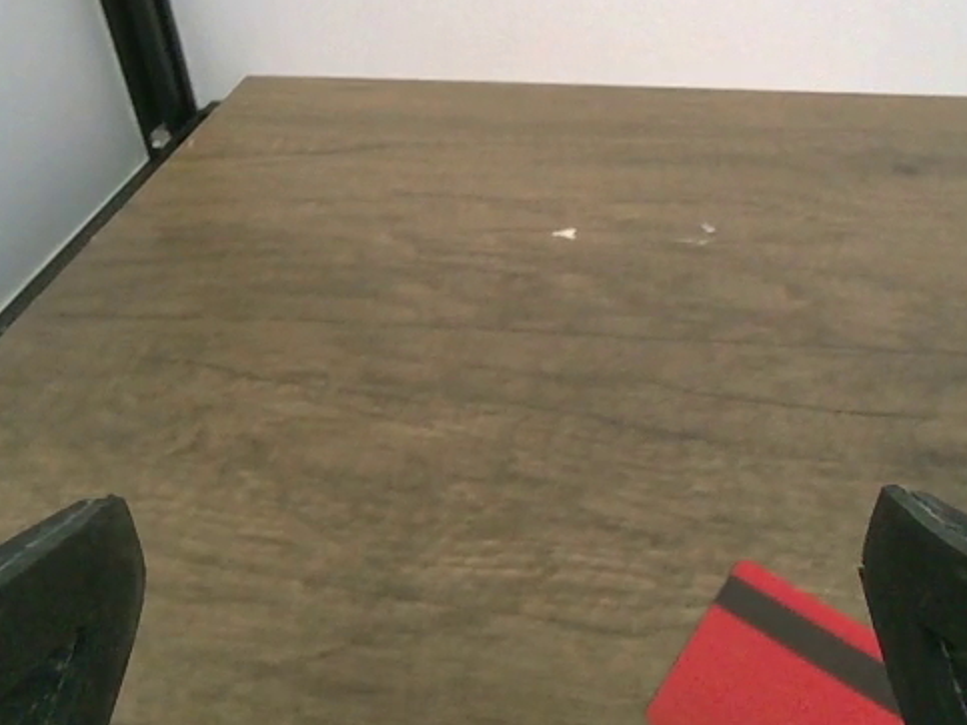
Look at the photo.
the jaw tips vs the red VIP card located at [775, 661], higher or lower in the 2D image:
higher
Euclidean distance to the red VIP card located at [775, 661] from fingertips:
5.3 in
